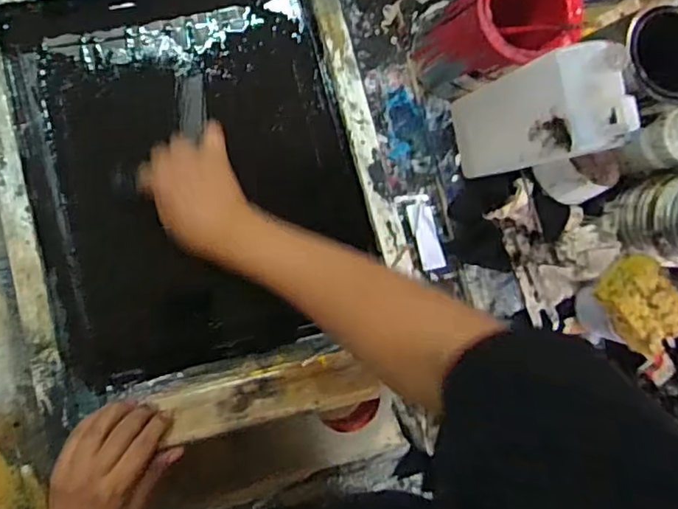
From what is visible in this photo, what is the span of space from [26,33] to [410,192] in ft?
1.590

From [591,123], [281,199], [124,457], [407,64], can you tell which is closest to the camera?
[124,457]

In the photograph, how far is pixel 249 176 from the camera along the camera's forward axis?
25.40 inches

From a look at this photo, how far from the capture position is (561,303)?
769 millimetres

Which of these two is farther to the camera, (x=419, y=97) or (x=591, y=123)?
(x=419, y=97)

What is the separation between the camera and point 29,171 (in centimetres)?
56.2

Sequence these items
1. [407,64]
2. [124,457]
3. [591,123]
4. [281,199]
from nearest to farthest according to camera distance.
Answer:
[124,457] < [591,123] < [281,199] < [407,64]

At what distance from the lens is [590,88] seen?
0.541 meters

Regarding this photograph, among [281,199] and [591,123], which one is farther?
[281,199]

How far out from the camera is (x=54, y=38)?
22.73 inches

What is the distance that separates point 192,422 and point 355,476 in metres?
0.244

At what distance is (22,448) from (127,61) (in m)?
0.446

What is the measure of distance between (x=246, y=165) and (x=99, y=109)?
0.179m

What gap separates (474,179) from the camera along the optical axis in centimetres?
73.0

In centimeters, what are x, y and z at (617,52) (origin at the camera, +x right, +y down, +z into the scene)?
(22.9, -17.3, 52.8)

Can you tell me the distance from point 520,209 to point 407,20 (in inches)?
10.36

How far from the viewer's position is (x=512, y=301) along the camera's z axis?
0.756 m

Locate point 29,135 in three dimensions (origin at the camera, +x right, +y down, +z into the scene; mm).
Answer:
(-332, -127, 560)

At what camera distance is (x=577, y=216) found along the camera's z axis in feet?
2.400

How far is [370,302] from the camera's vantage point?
46.5 centimetres

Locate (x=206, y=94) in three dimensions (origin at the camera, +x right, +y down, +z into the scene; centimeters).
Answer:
(-15.3, -18.4, 63.3)

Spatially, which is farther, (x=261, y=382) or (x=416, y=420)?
(x=416, y=420)

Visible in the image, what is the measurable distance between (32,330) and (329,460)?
376 millimetres
